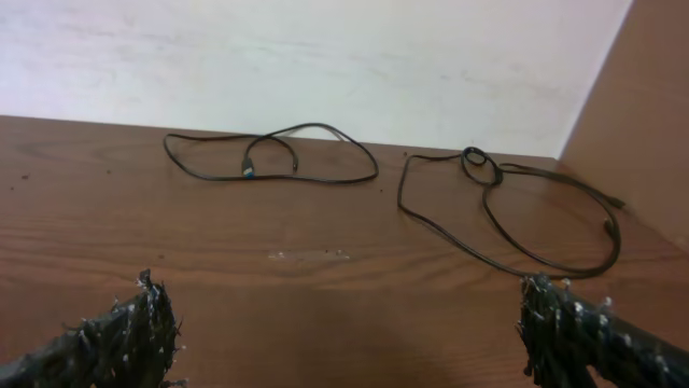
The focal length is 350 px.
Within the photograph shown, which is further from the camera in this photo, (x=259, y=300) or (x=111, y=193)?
(x=111, y=193)

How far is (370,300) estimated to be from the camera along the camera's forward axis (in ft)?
1.028

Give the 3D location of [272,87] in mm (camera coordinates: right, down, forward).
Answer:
(-110, -168, 564)

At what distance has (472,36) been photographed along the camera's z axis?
0.553m

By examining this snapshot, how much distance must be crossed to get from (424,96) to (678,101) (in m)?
0.343

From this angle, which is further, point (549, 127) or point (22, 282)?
point (549, 127)

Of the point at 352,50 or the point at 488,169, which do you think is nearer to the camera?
the point at 352,50

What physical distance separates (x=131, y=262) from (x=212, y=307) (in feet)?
0.316

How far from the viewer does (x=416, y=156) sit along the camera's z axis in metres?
0.599

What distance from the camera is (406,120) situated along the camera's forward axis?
24.26 inches

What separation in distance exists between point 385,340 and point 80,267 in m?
0.273

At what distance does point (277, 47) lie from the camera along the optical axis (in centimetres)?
53.3

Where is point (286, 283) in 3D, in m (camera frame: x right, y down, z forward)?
(-0.049, 0.083, 0.318)

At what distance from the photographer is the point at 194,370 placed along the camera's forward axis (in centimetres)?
24.2

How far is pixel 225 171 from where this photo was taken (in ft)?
1.564

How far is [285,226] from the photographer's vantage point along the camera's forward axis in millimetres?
389

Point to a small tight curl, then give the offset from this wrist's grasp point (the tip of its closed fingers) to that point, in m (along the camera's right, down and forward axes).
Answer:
(475, 160), offset (0.238, -0.092, 0.523)

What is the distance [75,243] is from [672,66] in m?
0.764
